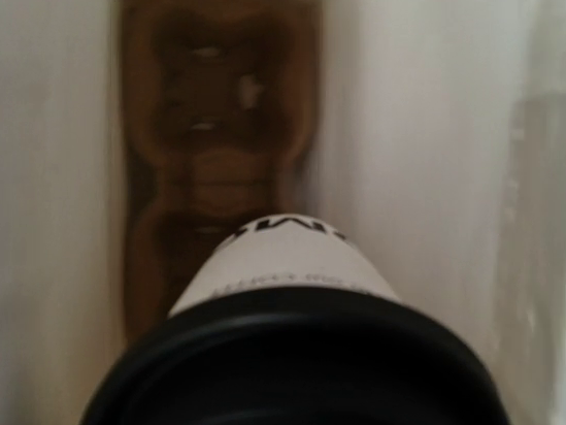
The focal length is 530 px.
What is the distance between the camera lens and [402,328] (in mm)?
98

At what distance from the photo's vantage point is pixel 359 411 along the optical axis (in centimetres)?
8.6

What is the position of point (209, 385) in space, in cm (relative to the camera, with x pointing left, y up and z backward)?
(1.3, -3.1, -9.3)

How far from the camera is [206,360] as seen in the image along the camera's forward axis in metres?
0.10

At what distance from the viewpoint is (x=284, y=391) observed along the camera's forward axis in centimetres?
8.8

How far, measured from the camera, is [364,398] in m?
0.09

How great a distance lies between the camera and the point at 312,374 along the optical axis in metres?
0.09

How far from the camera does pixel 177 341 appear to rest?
96mm

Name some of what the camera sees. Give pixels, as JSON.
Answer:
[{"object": "takeout coffee", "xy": [285, 265]}, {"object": "brown cardboard carrier", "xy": [222, 103]}]

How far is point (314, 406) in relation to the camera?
0.09 m
